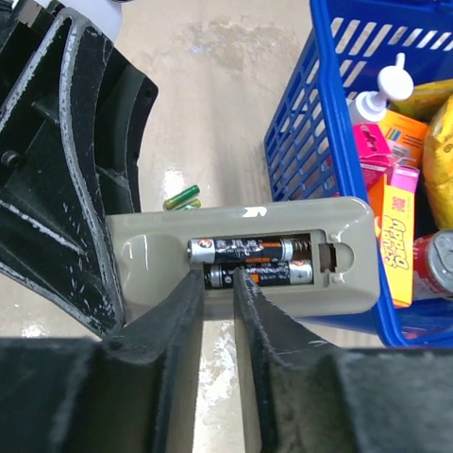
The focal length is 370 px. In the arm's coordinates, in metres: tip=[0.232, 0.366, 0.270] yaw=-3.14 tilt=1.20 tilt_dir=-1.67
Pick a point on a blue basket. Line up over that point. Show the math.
Blue basket: at (307, 142)
Going straight down, the gripper lands at: (215, 277)
Gap right in the picture ≈ 0.116 m
Gap up in the picture ≈ 0.154 m
Picture right, in the arm's axes = (cos(yaw), sin(yaw)) = (cos(-3.14), sin(-3.14)) = (-1.000, -0.002)
Picture up, in the arm's axes = (-sin(yaw), cos(yaw)) = (0.002, -1.000)
Move = gap right · picture right + gap up · picture up = 0.116 · (-1.000, -0.002) + 0.154 · (0.002, -1.000) = (-0.116, -0.154) m
New position = tip + move = (0.232, 0.366) + (-0.116, -0.154) = (0.116, 0.212) m
Length of the move = √((-0.116)² + (-0.154)²) = 0.193 m
Already lined up (within 0.02 m)? 0.193 ≥ 0.02, so no
